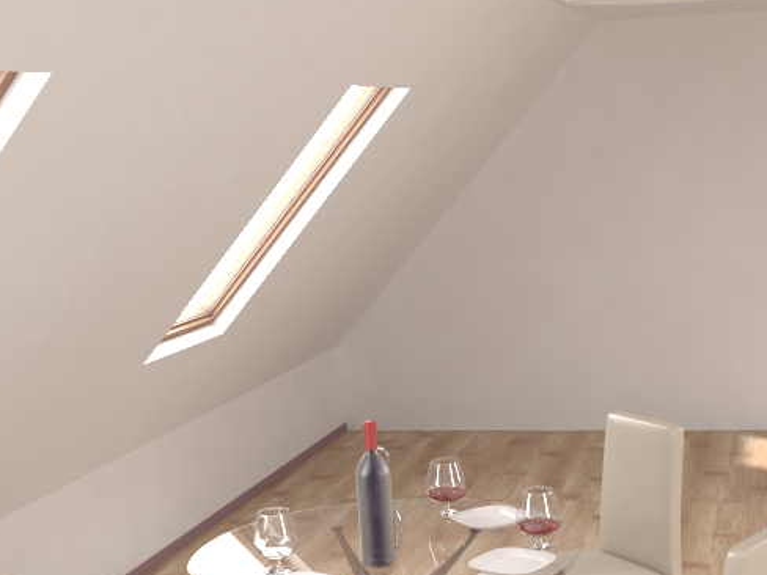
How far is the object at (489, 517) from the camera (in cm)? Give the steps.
Endpoints: (451, 518), (517, 510)
True size ≈ 21.6 cm
Apparent size = √((517 − 451)² + (518 − 510)²) = 66 px
Focal length ≈ 1390 px
Depth = focal length × true size ÷ apparent size = 1390 × 21.6 ÷ 66 = 454.9 cm
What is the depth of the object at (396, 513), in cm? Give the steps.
Endpoints: (380, 446), (400, 545)
True size ≈ 31.0 cm
Apparent size = √((400 − 380)² + (545 − 446)²) = 101 px
Depth = focal length × true size ÷ apparent size = 1390 × 31.0 ÷ 101 = 426.6 cm
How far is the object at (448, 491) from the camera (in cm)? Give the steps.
Endpoints: (446, 457), (446, 517)
True size ≈ 19.8 cm
Apparent size = 517 − 457 = 60 px
Depth = focal length × true size ÷ apparent size = 1390 × 19.8 ÷ 60 = 458.7 cm
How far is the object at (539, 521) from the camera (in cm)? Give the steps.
Endpoints: (538, 485), (542, 550)
True size ≈ 19.5 cm
Apparent size = √((542 − 538)² + (550 − 485)²) = 65 px
Depth = focal length × true size ÷ apparent size = 1390 × 19.5 ÷ 65 = 417.0 cm
